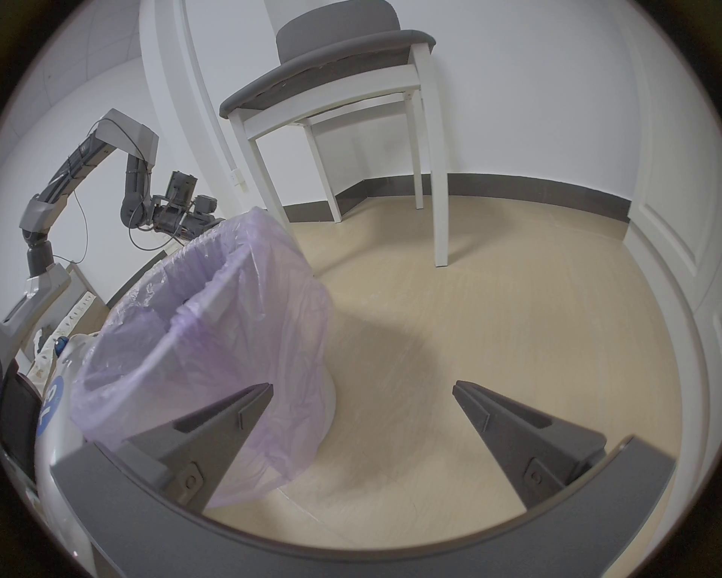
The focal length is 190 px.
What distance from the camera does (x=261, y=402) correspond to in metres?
0.076

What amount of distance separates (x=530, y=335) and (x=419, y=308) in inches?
7.67

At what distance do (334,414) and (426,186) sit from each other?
865 mm

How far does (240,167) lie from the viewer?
870 millimetres

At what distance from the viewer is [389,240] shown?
555 mm

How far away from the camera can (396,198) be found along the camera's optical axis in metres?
0.831

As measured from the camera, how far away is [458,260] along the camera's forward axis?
41.4 cm

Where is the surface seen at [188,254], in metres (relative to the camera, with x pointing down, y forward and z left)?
(-0.043, 0.194, 0.217)

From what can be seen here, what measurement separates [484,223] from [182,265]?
27.49 inches

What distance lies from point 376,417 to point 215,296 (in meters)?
0.241

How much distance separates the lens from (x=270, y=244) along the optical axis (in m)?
0.126

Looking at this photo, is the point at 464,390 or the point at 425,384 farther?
the point at 425,384

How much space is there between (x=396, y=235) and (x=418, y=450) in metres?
0.523

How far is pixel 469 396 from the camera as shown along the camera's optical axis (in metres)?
0.072

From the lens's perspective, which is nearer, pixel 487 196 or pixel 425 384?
pixel 425 384

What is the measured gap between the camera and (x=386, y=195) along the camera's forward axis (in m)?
0.875

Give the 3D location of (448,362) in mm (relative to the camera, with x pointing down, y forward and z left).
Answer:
(107, 257, -128)

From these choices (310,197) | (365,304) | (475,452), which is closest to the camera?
(475,452)

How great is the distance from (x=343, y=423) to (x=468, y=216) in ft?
2.134

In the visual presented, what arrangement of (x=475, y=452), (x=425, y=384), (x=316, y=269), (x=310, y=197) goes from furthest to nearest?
(x=310, y=197), (x=316, y=269), (x=425, y=384), (x=475, y=452)

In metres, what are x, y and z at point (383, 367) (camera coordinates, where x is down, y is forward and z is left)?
(0.118, 0.280, -0.035)

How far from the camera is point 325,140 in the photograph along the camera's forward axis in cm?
63.0

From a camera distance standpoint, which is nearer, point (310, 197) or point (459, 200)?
point (459, 200)
